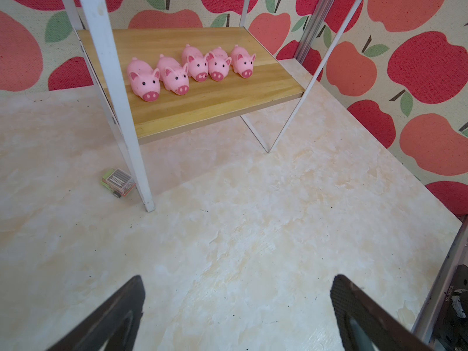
### How much space is there between your fingertips and the pale green truck at 117,181, in inches? Roughly is fine.
11

